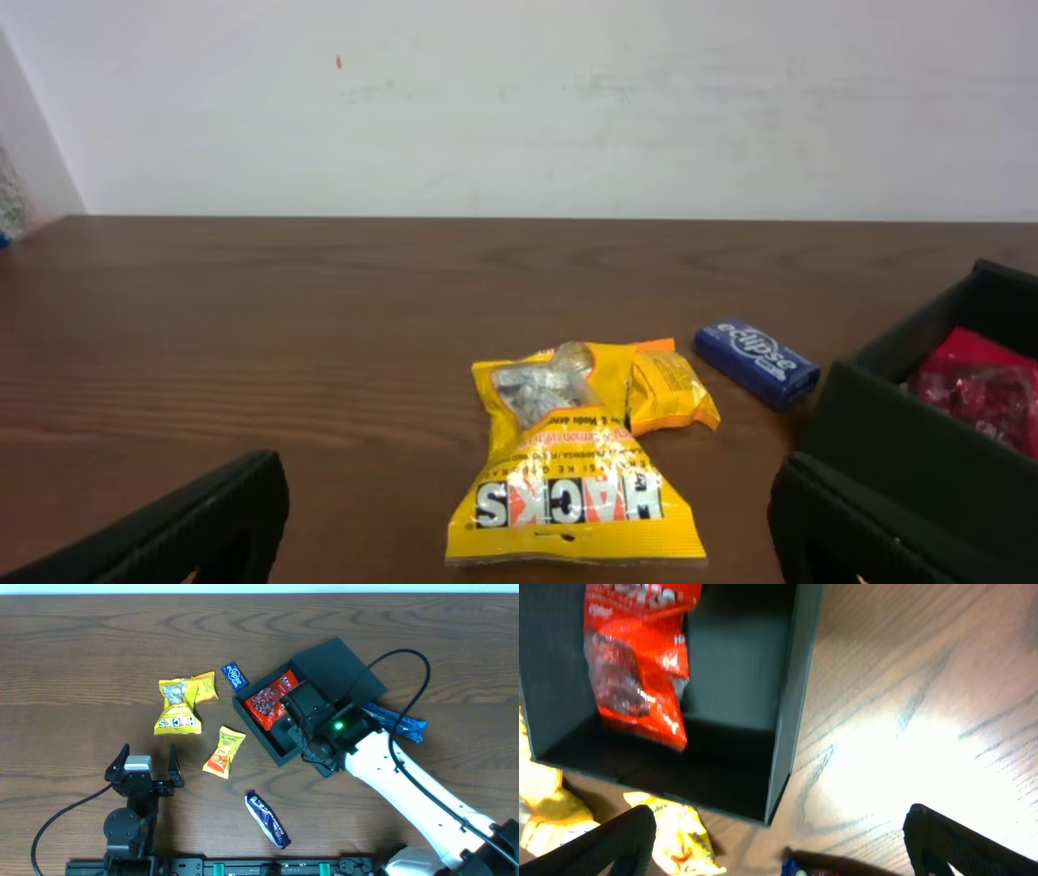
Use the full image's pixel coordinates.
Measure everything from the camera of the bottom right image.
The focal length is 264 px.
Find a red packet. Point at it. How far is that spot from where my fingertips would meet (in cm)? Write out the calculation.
Where the fingertips would meet: pixel (775, 825), depth ≈ 9.5 cm
Red packet: pixel (636, 665), depth ≈ 21.2 cm
Forward = object depth - fingertip depth = 21.2 - 9.5 = 11.7 cm
Right of the fingertips ≈ -11.2 cm
Down from the fingertips ≈ -8.6 cm
Straight-line distance = sqrt(forward^2 + right^2 + down^2) = sqrt(11.7^2 + (-11.2)^2 + (-8.6)^2) = 18.3 cm
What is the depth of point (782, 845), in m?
0.27
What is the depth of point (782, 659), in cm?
21.8
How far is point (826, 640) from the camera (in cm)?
20.7
